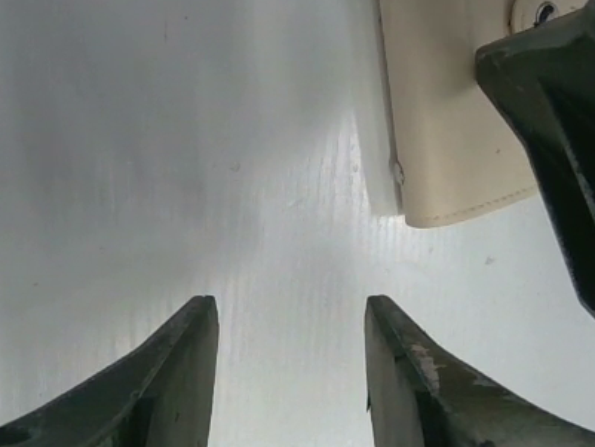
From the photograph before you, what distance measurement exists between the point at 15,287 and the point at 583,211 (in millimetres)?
132

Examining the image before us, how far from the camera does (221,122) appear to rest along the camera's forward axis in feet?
0.549

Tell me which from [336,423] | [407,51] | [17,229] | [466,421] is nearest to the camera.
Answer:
[466,421]

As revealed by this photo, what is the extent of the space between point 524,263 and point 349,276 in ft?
0.246

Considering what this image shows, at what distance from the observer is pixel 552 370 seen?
0.823 ft

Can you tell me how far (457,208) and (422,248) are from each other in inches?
0.82

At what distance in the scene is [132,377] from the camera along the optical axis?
0.095m

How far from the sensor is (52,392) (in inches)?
6.28

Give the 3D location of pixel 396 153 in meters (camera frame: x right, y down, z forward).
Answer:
(0.030, -0.021, 0.196)

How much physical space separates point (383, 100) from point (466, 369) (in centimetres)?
10.8

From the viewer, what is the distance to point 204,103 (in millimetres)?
165

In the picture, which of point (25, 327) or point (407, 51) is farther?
point (407, 51)

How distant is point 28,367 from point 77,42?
79 mm

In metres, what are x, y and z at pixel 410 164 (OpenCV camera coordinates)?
(0.033, -0.017, 0.190)

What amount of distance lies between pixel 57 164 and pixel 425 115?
0.100m

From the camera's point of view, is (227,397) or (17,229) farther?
(227,397)

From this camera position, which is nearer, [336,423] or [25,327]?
[25,327]

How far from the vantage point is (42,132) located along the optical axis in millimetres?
148

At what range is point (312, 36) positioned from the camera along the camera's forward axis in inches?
6.90

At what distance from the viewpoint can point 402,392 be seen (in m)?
0.094

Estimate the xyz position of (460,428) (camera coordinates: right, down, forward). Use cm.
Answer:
(1.9, 2.4, 7.4)

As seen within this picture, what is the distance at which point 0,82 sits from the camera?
0.142m

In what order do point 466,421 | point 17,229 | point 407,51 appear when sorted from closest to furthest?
point 466,421, point 17,229, point 407,51
